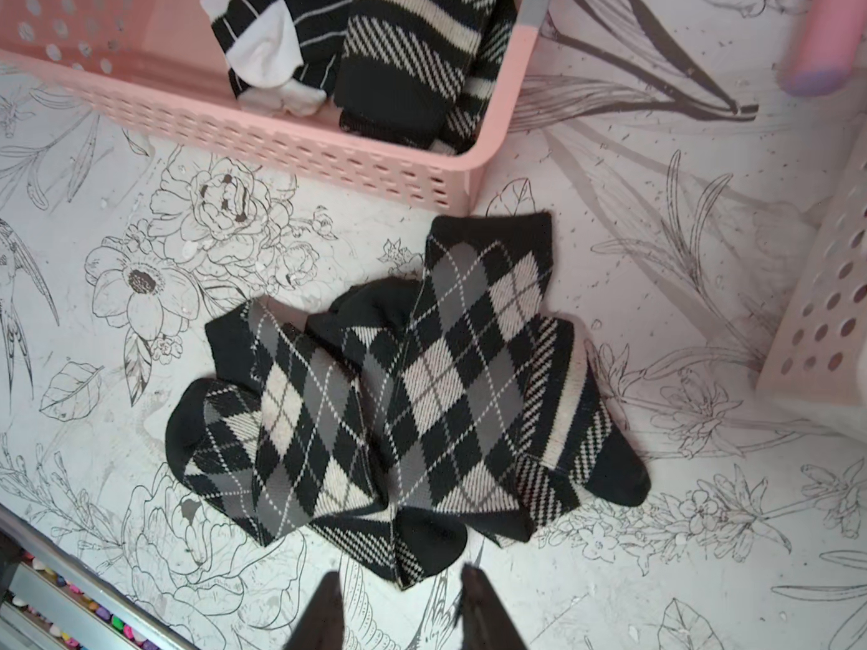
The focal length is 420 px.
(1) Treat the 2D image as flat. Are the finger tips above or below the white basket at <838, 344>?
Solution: below
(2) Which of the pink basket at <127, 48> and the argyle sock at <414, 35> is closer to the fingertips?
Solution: the argyle sock
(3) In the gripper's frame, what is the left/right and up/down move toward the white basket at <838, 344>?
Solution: 188 millimetres to the right, 11 millimetres up
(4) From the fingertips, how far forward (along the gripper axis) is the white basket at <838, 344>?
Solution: approximately 103 millimetres
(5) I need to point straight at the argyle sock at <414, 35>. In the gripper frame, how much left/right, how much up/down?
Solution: 5 millimetres to the right, 131 millimetres up
